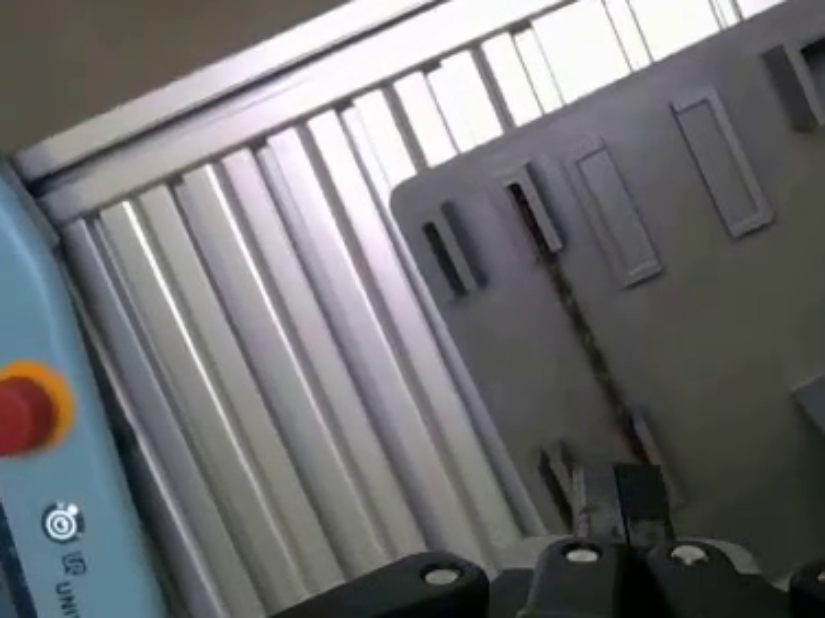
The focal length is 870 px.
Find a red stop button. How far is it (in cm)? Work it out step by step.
Position in the image: (7, 415)
Opposite edges: (2, 379), (15, 454)
Span in pixels = sqrt((15 - 2)^2 + (454 - 379)^2) = 76 px
True span ≈ 2.9 cm
Depth = focal length * true span / span in pixels = 870 * 2.9 / 76 = 33.2 cm
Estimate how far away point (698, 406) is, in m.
0.353
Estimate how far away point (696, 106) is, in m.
0.337
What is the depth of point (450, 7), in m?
0.352
